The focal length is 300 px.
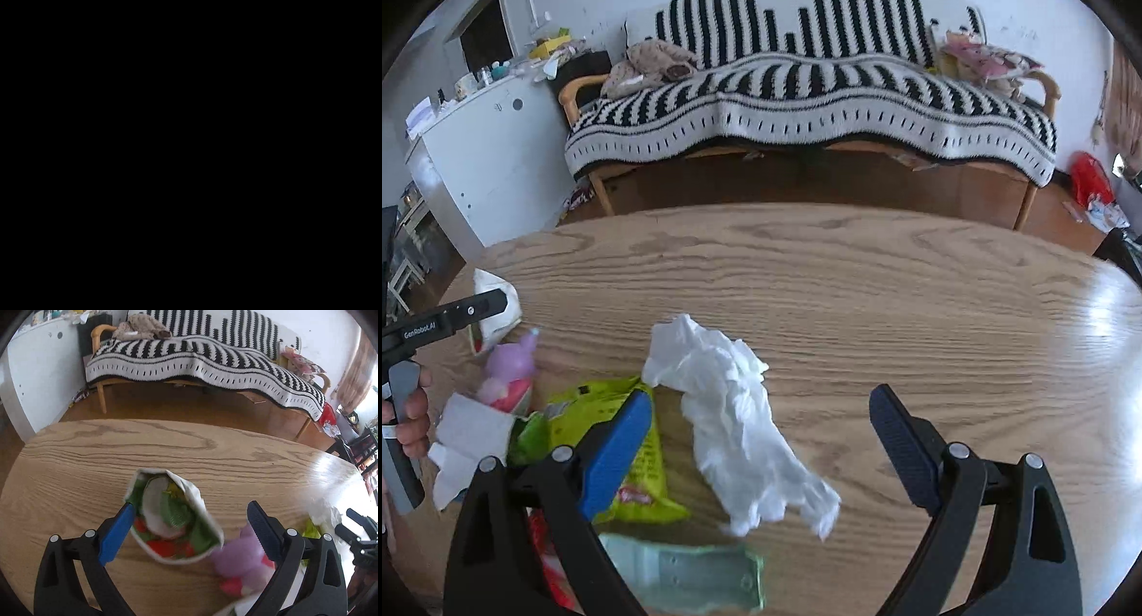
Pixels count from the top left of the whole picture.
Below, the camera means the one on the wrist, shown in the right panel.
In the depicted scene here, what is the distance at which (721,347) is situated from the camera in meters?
0.136

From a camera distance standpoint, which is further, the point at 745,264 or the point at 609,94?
the point at 609,94

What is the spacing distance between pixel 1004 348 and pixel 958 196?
3.870 feet

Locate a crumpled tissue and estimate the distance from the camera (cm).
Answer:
[741, 420], 11.7 cm

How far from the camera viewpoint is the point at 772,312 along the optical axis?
18.9 centimetres

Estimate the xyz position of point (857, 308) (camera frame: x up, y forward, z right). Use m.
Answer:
(0.000, 0.182, 0.060)

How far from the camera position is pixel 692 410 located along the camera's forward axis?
13.3cm

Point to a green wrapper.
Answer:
(639, 464)

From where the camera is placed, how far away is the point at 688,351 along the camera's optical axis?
0.140 m

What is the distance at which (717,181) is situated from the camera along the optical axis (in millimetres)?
1207

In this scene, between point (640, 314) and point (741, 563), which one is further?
point (640, 314)

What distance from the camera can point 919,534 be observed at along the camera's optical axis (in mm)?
96

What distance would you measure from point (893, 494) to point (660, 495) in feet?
0.362

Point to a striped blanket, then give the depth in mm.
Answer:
(809, 101), 606 mm

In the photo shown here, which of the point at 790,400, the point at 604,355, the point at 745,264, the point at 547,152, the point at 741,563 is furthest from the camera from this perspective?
the point at 547,152

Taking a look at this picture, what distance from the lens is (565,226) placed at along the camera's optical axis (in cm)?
31.3

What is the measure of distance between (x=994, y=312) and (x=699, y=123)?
796mm

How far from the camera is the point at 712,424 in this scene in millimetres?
125

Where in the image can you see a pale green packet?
[688, 575]

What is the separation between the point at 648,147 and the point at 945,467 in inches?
37.41

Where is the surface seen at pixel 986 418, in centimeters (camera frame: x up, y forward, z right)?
(-6.2, 12.4, 12.6)
